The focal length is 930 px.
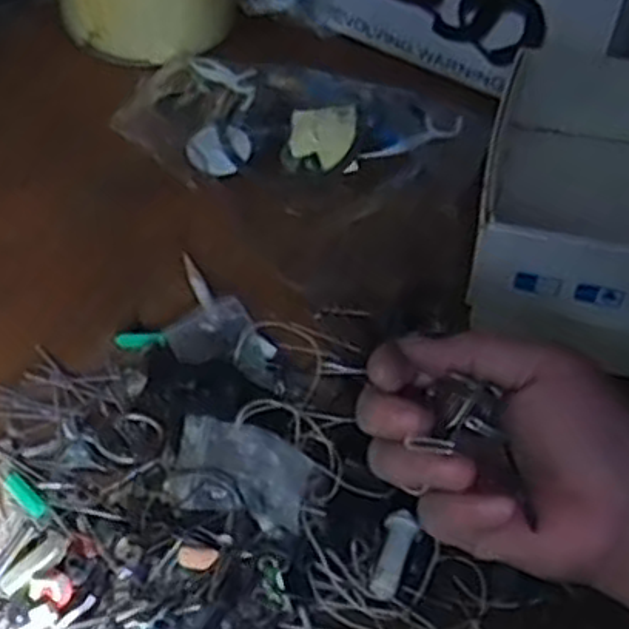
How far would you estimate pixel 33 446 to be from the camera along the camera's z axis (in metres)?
0.41

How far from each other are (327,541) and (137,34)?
36.7 cm

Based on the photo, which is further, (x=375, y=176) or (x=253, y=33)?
(x=253, y=33)

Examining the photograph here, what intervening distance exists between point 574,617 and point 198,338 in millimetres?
202

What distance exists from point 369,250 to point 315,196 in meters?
0.06

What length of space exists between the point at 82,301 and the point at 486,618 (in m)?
0.25

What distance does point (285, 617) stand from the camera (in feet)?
1.21

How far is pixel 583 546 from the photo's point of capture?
1.104ft

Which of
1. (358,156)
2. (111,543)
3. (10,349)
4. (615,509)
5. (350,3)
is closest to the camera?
(615,509)

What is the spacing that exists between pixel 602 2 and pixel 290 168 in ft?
0.61

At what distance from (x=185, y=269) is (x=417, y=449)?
0.656 feet

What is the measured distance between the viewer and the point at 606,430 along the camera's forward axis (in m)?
0.33

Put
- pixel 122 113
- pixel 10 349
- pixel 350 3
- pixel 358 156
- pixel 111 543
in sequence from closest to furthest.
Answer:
1. pixel 111 543
2. pixel 10 349
3. pixel 122 113
4. pixel 358 156
5. pixel 350 3

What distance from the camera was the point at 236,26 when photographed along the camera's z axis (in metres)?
0.62

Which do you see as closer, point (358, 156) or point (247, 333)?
point (247, 333)

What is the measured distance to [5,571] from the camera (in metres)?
0.37

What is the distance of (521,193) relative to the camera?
0.57m

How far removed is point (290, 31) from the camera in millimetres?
636

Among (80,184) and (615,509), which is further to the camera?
(80,184)

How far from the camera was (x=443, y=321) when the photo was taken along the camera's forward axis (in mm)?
469

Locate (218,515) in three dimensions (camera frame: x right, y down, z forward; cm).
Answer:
(-4.0, 8.3, 38.4)

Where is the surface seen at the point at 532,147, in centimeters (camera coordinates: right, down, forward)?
(12.7, -9.9, 57.1)

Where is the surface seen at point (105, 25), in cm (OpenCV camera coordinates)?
(-13.6, -18.8, 59.1)
